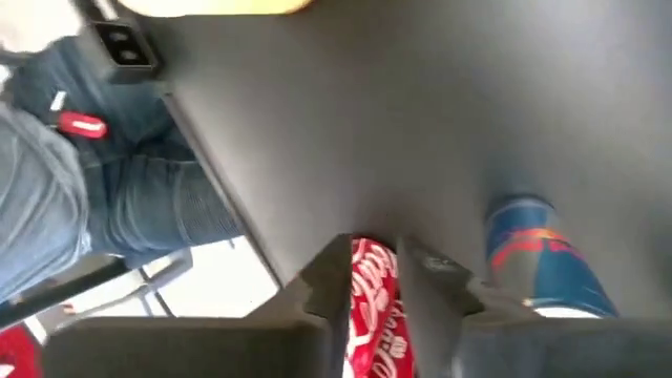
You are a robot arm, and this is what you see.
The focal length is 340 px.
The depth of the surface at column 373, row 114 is 270 millimeters.
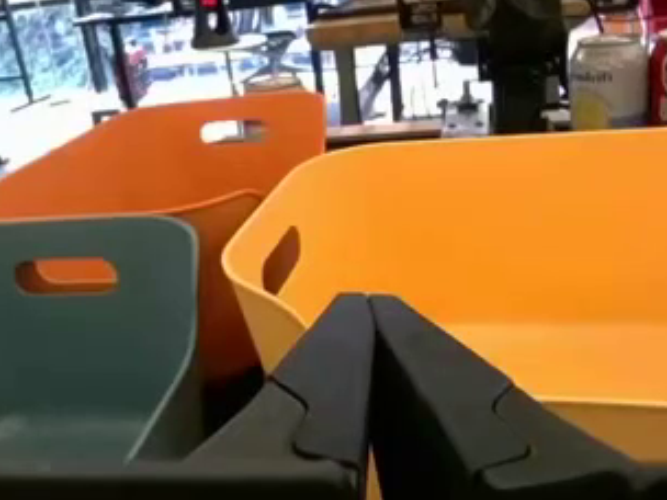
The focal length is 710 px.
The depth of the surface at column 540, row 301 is 422 millimeters.
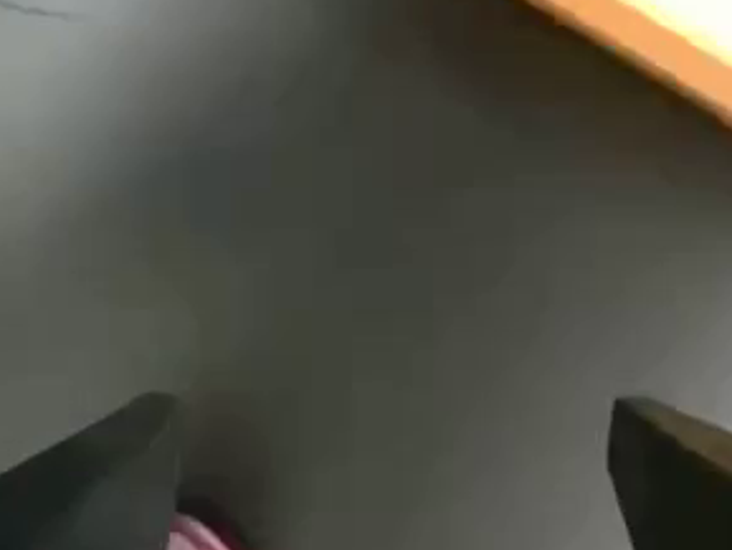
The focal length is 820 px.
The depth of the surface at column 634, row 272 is 264 millimeters.
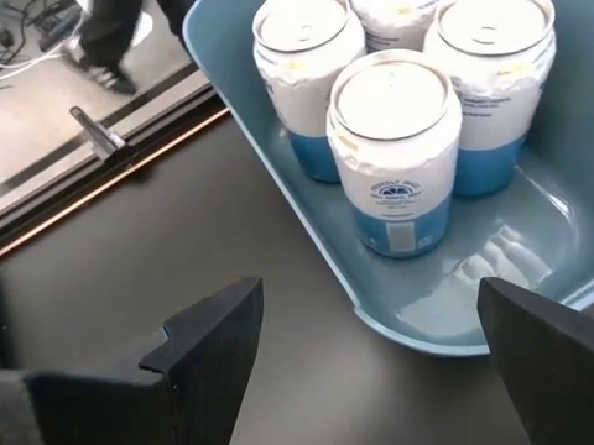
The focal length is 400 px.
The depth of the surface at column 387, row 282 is 264 millimeters.
